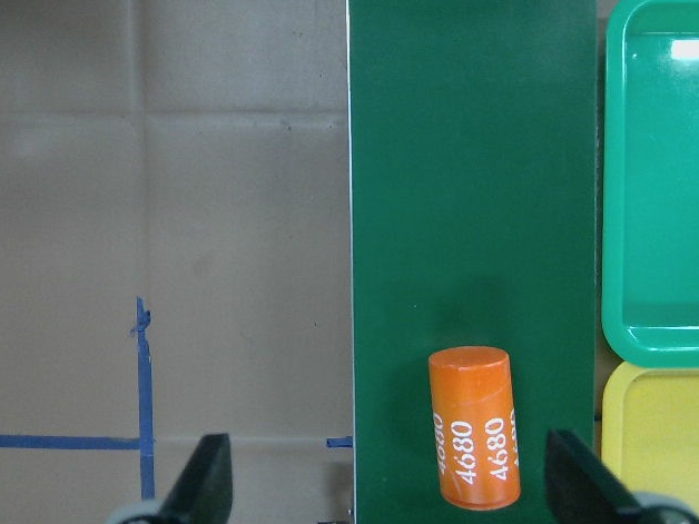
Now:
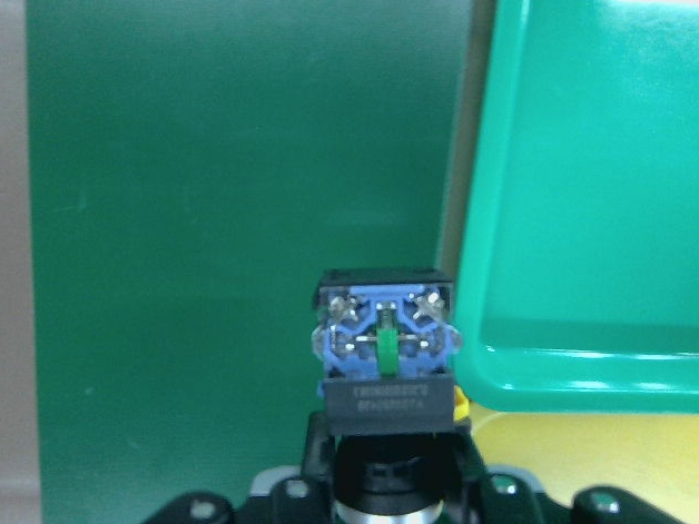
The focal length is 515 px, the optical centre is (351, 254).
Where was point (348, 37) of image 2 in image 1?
[527, 119]
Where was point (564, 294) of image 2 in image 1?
[684, 281]
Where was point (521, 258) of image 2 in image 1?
[646, 256]
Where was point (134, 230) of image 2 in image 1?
[409, 244]
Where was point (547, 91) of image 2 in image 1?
[646, 137]
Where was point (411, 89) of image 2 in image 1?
[567, 144]
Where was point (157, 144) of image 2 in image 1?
[421, 192]
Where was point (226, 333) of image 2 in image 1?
[465, 305]
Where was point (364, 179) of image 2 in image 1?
[544, 201]
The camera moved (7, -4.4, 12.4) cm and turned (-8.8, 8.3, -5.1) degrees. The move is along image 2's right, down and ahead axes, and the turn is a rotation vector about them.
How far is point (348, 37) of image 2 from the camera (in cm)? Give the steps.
Match in image 1: (527, 119)
Lens distortion: small
With the camera's turn undone = (527, 119) rotated by (8.8, -8.3, 5.1) degrees = (468, 51)
Parallax in x = 468 - 348 = 120 px
Pixels from centre = 468 - 351 = 117 px
Depth = (focal length · move right - pixels from centre · move ahead) / parallax = (515 · 7 - 117 · 12.4) / 120 = (3605 - 1450.8) / 120 = 2154.2 / 120 = 18.0 cm
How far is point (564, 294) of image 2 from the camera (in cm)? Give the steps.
Match in image 1: (684, 281)
Lens distortion: small
With the camera's turn undone = (684, 281) rotated by (8.8, -8.3, 5.1) degrees = (587, 227)
Parallax in y = 227 - 294 = -67 px
Pixels from centre = 227 - 254 = -27 px
Depth = (focal length · move down - pixels from centre · move ahead) / parallax = (515 · (-4.4) - (-27) · 12.4) / (-67) = (-2266 - (-334.8)) / (-67) = -1931.2 / (-67) = 28.8 cm
